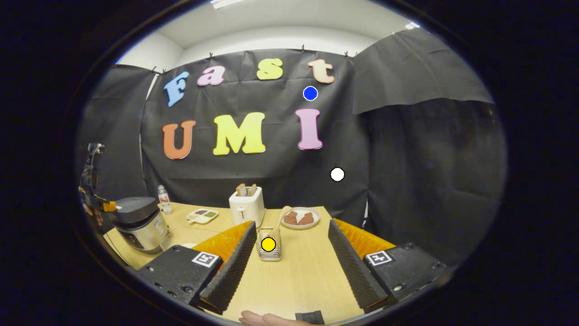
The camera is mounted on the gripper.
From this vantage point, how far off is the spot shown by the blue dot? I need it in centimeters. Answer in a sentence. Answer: I'd estimate 91.6 centimetres.
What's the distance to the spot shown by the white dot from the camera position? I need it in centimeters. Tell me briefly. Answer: About 97.8 centimetres from the camera.
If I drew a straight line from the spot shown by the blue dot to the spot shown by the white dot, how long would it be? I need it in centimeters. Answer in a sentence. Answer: The distance is about 68.3 centimetres.
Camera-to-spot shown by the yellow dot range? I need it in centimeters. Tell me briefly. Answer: Maybe 37.2 centimetres.
